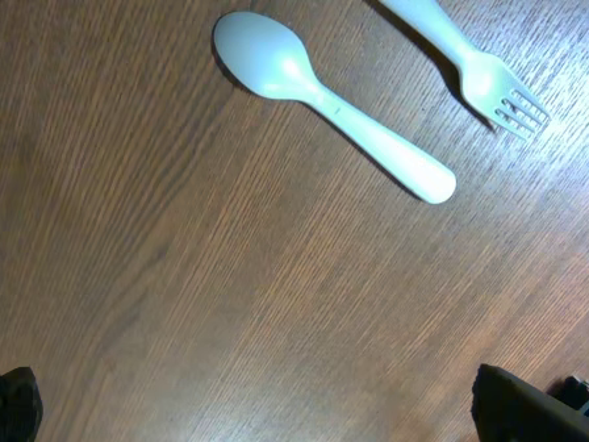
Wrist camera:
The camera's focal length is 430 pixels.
Find the distance between the fork at (502, 99) and the camera.
about 9.0 inches

Distance between end-effector fingertips and the white spoon at (263, 53)?
about 6.7 inches

sideways move needed to align with the fork at (502, 99)?
right by 5.4 inches

How far above or below the gripper's pointing line does the fork at (502, 99) sit in the in-hand camera?
up by 1.7 inches

